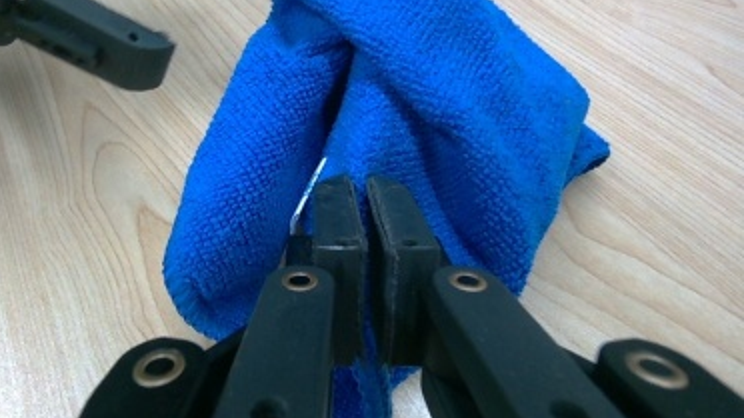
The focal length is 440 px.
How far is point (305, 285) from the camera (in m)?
0.07
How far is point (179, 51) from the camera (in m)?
0.22
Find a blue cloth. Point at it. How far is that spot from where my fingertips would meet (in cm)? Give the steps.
Where the fingertips would meet: pixel (353, 217), depth ≈ 11.2 cm
Blue cloth: pixel (395, 81), depth ≈ 12.0 cm
Ahead = object depth - fingertip depth = 12.0 - 11.2 = 0.8 cm
Right of the fingertips ≈ 1.2 cm
Down from the fingertips ≈ -3.7 cm
Straight-line distance = sqrt(ahead^2 + right^2 + down^2) = sqrt(0.8^2 + 1.2^2 + (-3.7)^2) = 4.0 cm
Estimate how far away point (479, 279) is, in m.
0.07
